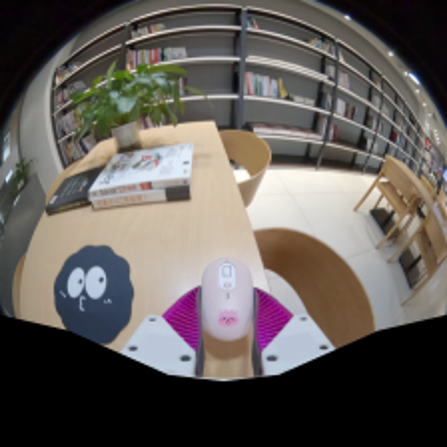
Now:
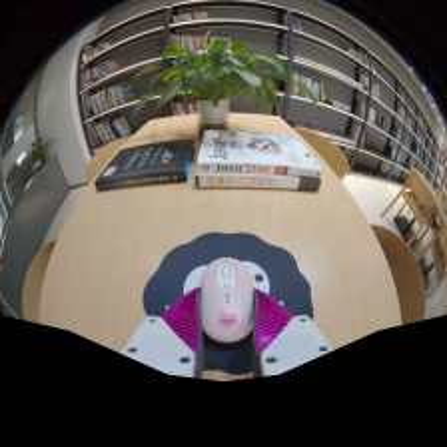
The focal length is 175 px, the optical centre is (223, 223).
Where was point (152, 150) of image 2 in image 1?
[79, 179]
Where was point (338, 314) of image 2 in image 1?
hidden
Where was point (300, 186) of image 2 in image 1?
[168, 197]
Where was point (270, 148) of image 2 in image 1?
[150, 164]
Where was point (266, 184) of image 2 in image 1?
[136, 200]
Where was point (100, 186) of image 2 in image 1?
[48, 212]
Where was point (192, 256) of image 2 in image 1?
[75, 261]
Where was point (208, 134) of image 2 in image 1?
[112, 160]
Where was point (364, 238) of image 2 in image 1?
[230, 247]
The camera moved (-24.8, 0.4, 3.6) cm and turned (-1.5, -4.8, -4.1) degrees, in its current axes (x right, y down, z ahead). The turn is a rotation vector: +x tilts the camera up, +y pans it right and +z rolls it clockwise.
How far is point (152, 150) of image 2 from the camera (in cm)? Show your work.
Same point in image 1: (79, 179)
Lens distortion: too large to triangulate
Depth by eye ≈ 42.0 cm
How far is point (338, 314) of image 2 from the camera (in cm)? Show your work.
Same point in image 1: hidden, so can't triangulate
Depth by eye ≈ 17.9 cm
